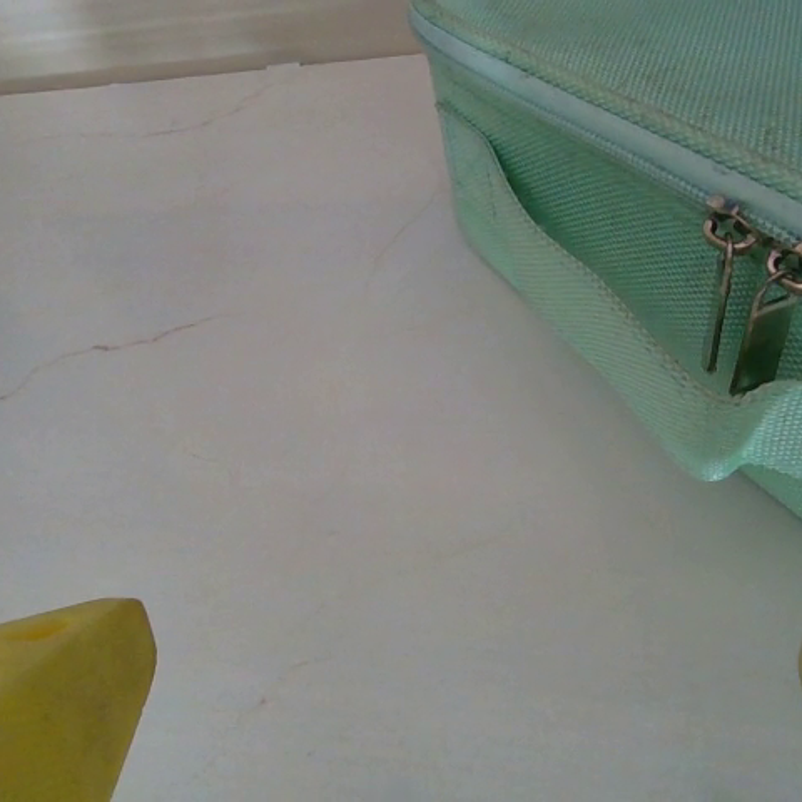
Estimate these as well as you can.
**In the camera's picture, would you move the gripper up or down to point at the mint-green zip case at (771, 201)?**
up

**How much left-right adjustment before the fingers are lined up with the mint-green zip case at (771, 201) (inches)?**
2.1 in right

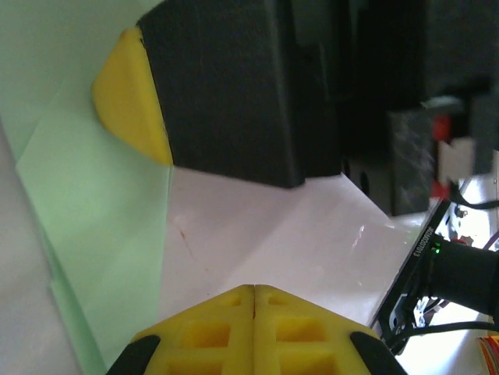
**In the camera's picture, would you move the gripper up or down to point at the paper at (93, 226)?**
up

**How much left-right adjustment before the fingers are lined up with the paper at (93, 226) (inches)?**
2.3 in left

